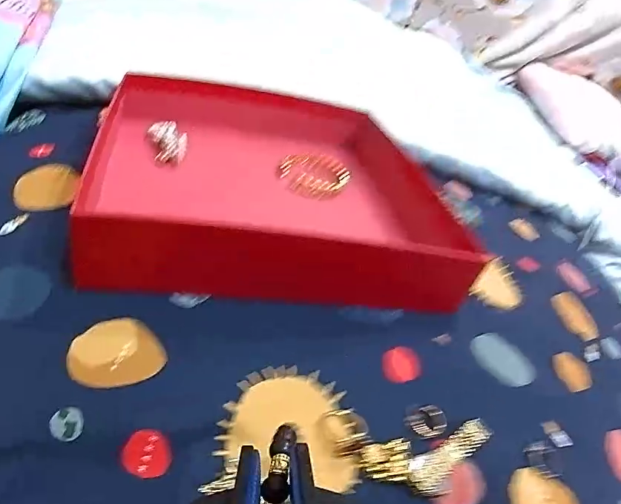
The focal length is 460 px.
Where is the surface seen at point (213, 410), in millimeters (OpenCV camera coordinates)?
(-42, 68, 185)

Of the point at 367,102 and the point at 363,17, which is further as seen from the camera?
the point at 363,17

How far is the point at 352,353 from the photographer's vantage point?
23.5cm

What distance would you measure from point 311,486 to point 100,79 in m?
0.416

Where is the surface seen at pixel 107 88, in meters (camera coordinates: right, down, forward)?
(-0.186, -0.165, 0.388)

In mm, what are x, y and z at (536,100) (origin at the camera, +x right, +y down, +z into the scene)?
(618, -442, 1108)

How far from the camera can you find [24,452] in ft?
0.458

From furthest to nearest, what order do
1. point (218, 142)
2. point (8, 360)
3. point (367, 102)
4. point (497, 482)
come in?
point (367, 102) > point (218, 142) > point (497, 482) > point (8, 360)

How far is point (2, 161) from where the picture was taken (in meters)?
0.294

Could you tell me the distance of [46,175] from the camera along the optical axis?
292 mm

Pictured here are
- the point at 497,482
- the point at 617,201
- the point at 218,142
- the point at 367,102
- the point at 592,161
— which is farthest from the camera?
the point at 592,161

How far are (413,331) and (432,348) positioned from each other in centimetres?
1.5

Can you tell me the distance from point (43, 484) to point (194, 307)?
0.121 meters

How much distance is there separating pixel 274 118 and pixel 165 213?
183mm

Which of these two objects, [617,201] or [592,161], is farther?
[592,161]

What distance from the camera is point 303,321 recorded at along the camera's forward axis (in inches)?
9.73

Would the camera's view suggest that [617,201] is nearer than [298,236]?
No

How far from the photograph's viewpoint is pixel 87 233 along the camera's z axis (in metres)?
0.196

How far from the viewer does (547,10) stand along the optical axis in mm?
1041

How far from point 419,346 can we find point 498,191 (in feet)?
1.144

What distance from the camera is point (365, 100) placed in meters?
0.538

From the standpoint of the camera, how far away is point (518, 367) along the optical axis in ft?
0.917

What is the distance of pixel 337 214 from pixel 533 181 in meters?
0.343
